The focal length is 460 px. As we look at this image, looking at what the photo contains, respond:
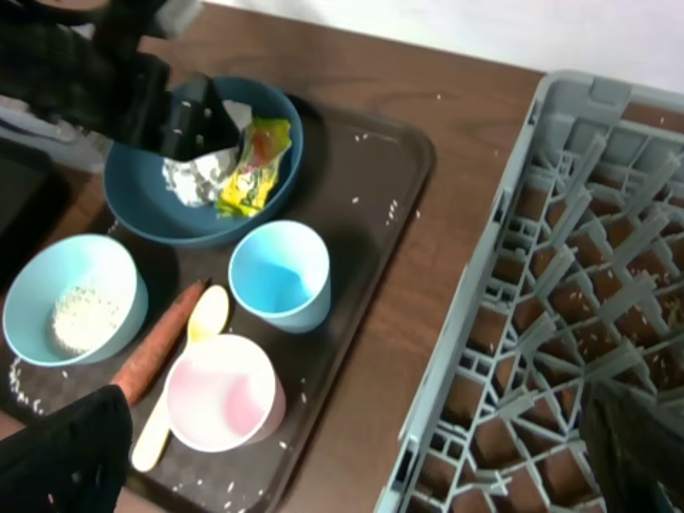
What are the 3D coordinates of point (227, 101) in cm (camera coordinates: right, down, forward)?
(-12.3, -16.6, 49.5)

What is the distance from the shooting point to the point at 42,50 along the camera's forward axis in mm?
282

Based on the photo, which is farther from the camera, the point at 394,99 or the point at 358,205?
the point at 394,99

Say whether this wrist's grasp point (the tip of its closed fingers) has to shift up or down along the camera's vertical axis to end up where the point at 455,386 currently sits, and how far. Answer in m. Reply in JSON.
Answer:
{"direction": "down", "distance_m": 0.070}

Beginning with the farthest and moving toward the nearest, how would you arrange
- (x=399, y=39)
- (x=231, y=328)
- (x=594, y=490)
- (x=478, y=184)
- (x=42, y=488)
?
(x=399, y=39)
(x=478, y=184)
(x=231, y=328)
(x=594, y=490)
(x=42, y=488)

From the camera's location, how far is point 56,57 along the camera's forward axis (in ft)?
0.95

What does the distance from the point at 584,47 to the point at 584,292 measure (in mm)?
259

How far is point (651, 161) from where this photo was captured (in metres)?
0.41

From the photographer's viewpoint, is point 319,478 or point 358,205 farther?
point 358,205

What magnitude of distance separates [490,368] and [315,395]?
0.472 feet

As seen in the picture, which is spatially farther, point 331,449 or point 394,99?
point 394,99

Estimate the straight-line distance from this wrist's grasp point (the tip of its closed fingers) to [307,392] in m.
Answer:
0.30

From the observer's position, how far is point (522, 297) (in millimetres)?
389

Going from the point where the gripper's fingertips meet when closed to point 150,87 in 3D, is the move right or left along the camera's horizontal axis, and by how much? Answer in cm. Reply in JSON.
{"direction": "left", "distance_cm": 13.6}

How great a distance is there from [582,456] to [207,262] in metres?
0.36

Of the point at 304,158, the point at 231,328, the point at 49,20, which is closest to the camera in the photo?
the point at 49,20

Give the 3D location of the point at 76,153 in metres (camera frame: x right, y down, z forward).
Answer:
(-0.281, -0.109, 0.489)

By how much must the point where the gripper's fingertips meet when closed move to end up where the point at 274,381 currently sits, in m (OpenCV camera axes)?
(-0.047, 0.050, 0.219)

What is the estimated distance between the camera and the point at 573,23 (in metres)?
0.45

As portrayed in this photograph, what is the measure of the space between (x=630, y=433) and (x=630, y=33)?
0.48m

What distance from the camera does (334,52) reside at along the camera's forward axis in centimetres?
56.0

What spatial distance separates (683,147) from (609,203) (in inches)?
2.78

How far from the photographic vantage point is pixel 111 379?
414 millimetres

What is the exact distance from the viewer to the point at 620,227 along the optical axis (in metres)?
0.41

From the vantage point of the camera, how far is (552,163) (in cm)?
44.2

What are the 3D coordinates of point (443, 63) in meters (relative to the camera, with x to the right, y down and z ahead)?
(0.118, -0.223, 0.530)

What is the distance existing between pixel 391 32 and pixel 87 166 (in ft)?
1.25
